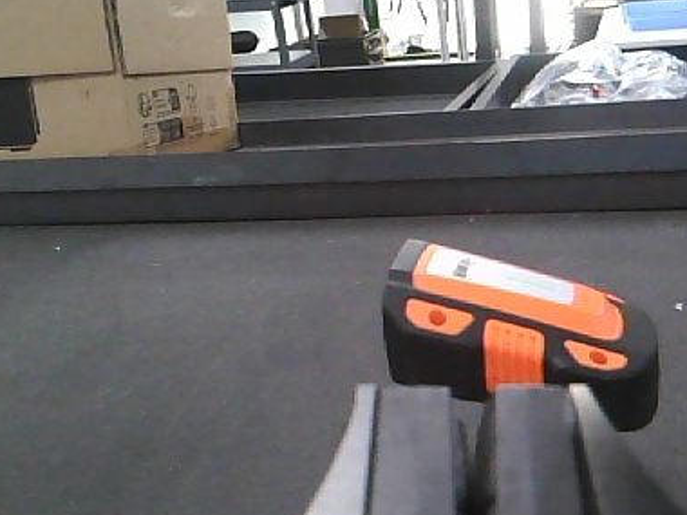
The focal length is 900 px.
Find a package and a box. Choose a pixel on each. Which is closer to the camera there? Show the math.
Package: pixel (593, 71), depth: about 157.8 cm
Box: pixel (67, 49), depth: about 94.9 cm
Compare the depths: 94.9 < 157.8
Answer: box
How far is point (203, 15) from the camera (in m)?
1.12
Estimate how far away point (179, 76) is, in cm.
107.0
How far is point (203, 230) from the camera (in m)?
0.94
